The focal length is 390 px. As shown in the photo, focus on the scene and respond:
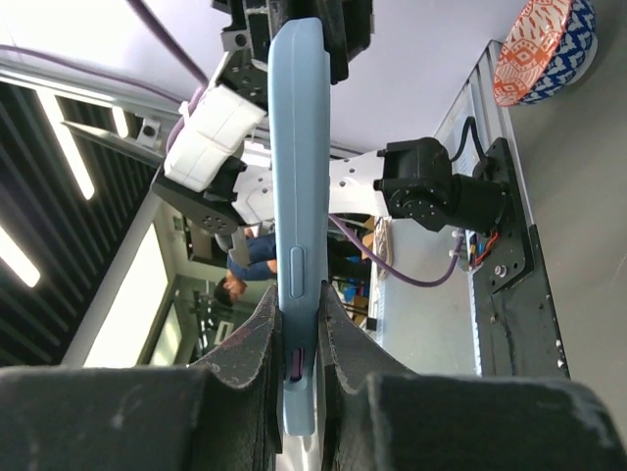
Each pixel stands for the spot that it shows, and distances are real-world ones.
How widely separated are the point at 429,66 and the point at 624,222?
453mm

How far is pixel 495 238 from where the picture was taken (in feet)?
1.445

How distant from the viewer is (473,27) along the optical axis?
22.86 inches

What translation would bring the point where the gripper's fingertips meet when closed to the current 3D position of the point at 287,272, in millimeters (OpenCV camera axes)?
(-3, -11, -45)

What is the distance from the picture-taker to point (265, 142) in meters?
0.804

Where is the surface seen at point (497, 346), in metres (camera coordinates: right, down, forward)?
(0.196, 0.115, 0.405)

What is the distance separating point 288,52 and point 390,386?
0.073 metres

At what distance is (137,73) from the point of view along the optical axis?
741 mm

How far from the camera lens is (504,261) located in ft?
1.374

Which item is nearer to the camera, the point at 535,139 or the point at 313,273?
the point at 313,273

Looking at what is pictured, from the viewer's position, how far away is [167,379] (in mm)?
34

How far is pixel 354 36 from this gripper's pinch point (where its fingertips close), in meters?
0.128

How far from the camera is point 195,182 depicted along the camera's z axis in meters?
0.449

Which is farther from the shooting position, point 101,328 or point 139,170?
point 139,170

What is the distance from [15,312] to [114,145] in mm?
2982

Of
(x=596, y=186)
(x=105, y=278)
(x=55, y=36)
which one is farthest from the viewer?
(x=105, y=278)

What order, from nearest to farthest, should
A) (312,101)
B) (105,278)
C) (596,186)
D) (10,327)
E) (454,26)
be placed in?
(312,101) → (596,186) → (454,26) → (10,327) → (105,278)

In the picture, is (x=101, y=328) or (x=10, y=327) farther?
(x=101, y=328)

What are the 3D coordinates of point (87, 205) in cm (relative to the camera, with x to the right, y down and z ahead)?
(-204.3, -30.0, 344.7)

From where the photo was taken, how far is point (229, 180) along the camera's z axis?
1.619 ft

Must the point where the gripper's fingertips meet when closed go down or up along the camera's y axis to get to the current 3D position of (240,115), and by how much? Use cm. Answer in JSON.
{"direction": "up", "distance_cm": 13.3}

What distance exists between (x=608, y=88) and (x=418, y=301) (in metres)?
0.403

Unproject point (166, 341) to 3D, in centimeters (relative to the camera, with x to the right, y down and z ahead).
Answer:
(-156.3, 109.3, 405.4)

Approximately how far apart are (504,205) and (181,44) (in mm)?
595

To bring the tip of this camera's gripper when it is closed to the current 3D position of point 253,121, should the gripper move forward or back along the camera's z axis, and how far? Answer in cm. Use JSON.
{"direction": "forward", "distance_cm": 20.5}

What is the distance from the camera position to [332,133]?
0.800 meters

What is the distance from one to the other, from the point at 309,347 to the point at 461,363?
420 millimetres
